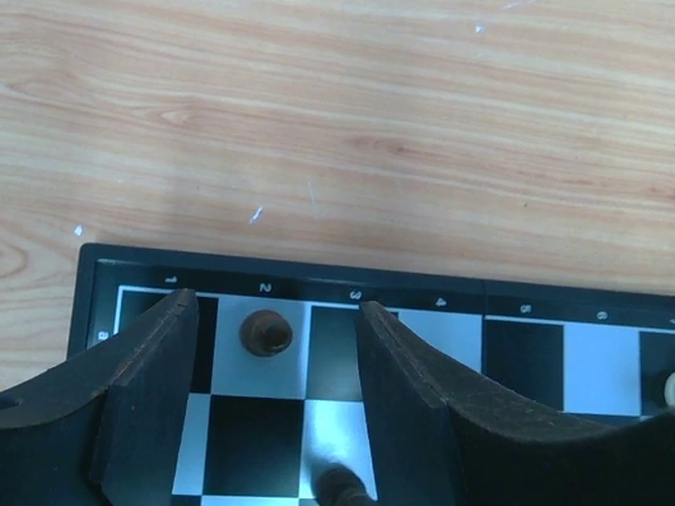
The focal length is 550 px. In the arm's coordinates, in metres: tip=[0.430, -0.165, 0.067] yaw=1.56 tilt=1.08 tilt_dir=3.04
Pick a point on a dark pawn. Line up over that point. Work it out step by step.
Dark pawn: pixel (266, 329)
Where the gripper would land: (261, 317)
Gap right in the image ≈ 0.001 m
Gap up in the image ≈ -0.003 m
Image right, in the arm's axes = (cos(yaw), sin(yaw)) = (cos(1.56), sin(1.56)) = (0.011, 1.000)
Image up, in the arm's axes = (-sin(yaw), cos(yaw)) = (-1.000, 0.011)
Move = gap right × image right + gap up × image up = 0.001 × (0.011, 1.000) + (-0.003) × (-1.000, 0.011) = (0.003, 0.001) m
New position = tip + move = (0.430, -0.165) + (0.003, 0.001) = (0.433, -0.164) m
Distance to move = √(0.003² + 0.001²) = 0.003 m
Lined up already (within 0.02 m)? 0.003 < 0.02, so yes
